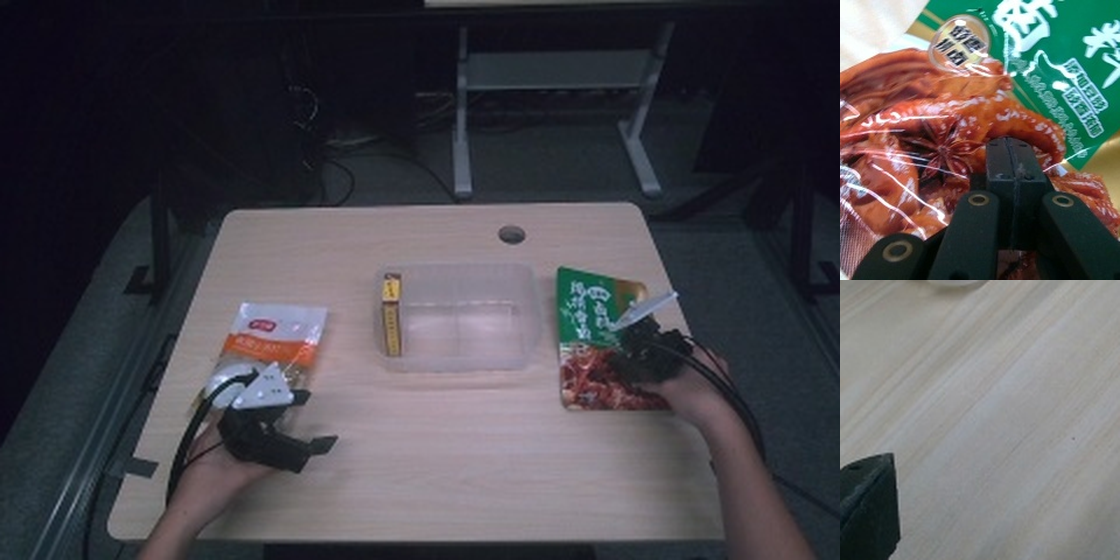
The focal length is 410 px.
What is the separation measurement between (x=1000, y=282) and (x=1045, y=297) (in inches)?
0.95

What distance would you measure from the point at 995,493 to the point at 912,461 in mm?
33

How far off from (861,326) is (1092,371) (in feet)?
0.346

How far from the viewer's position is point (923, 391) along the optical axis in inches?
6.71

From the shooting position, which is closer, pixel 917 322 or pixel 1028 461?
pixel 1028 461

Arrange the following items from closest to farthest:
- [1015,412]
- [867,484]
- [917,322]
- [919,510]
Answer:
[867,484]
[919,510]
[1015,412]
[917,322]

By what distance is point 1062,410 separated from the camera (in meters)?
0.163

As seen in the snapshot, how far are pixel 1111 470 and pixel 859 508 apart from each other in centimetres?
10.2

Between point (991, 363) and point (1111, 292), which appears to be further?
point (1111, 292)

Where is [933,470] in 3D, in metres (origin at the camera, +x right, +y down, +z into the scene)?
(-0.017, 0.019, 0.150)

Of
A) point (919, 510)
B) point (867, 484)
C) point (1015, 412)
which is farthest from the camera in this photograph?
point (1015, 412)

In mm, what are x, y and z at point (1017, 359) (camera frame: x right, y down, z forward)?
(17, -26, 179)

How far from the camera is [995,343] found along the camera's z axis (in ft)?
0.604

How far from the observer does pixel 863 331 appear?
0.190m

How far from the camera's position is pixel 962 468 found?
0.493 ft

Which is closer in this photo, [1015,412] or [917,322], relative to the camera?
[1015,412]

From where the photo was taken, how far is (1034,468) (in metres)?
0.149

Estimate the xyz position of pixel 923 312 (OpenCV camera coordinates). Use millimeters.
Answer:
(-26, -49, 196)

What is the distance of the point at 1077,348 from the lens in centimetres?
18.1

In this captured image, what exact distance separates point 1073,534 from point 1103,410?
0.178 ft

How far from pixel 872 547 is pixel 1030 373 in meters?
0.114

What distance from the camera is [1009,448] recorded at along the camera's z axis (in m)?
0.154

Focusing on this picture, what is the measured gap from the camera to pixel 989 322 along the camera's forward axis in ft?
0.628
